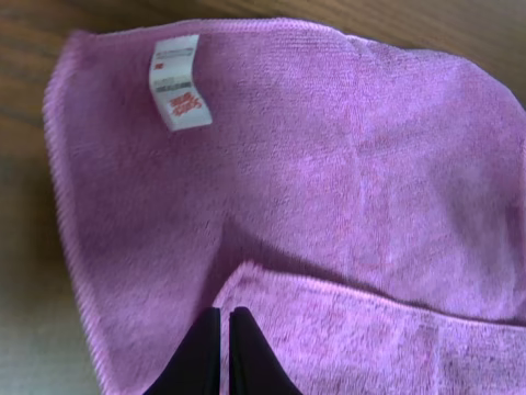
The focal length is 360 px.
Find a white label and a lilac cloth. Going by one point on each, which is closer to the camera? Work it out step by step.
White label: at (181, 104), depth ≈ 14.0 cm
Lilac cloth: at (349, 180), depth ≈ 18.4 cm
Depths: 14.0 < 18.4
Closer to the camera: white label
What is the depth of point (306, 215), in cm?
17.1
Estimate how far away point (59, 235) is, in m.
0.127
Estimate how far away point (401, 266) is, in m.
0.201
